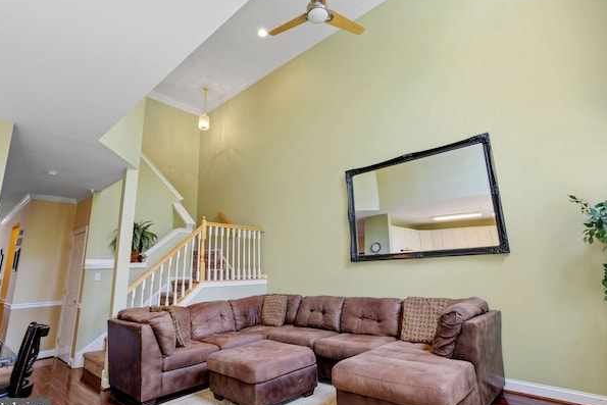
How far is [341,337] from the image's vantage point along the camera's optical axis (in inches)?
143

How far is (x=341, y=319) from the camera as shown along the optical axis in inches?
159

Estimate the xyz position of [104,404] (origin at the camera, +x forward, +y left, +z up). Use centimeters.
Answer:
(310, 194, -197)

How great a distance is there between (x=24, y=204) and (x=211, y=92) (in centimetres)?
424

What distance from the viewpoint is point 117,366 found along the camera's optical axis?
3.28 metres

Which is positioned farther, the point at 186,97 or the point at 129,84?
the point at 186,97

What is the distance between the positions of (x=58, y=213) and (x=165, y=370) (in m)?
4.28

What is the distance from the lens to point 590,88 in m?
2.97

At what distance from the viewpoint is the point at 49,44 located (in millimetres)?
1988

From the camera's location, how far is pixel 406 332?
11.0ft

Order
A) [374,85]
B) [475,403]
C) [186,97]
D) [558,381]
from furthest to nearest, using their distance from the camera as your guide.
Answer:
[186,97] > [374,85] > [558,381] > [475,403]

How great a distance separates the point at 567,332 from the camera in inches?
111

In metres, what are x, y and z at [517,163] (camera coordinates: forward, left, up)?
(3.27, -2.22, 0.40)

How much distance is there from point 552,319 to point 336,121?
12.0 ft

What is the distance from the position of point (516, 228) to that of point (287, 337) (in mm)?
2802

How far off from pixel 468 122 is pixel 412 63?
120 cm

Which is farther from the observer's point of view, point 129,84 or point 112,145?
point 112,145

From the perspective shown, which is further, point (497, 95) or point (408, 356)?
point (497, 95)

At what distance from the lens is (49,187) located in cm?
498

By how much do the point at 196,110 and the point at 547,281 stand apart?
7.88m

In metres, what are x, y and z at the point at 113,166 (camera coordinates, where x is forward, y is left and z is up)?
(4.07, 2.42, 0.45)

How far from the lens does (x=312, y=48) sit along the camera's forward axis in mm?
5692

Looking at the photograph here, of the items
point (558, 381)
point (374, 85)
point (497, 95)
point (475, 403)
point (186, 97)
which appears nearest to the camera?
point (475, 403)
